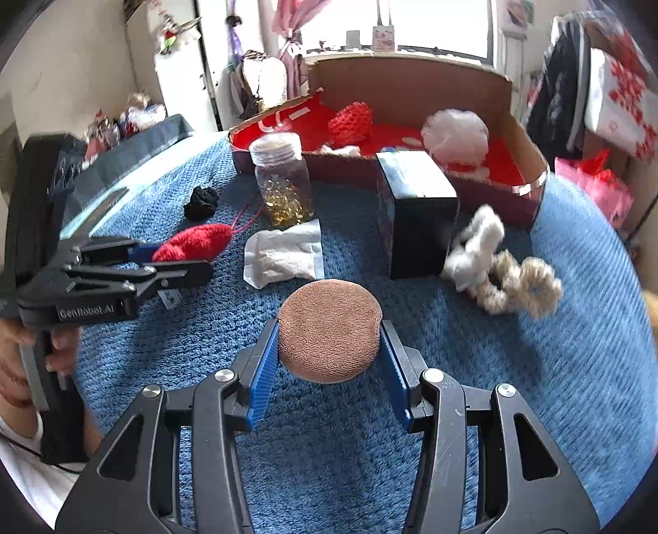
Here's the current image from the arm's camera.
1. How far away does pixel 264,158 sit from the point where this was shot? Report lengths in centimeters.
Looks like 17.9 centimeters.
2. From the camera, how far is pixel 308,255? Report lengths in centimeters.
Somewhere near 18.9 centimeters.
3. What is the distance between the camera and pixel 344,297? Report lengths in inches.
The depth is 4.9 inches.
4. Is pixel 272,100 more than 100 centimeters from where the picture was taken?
Yes.
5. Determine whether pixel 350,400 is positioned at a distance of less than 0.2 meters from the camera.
Yes.
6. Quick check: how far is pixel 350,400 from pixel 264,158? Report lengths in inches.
I get 6.9 inches.
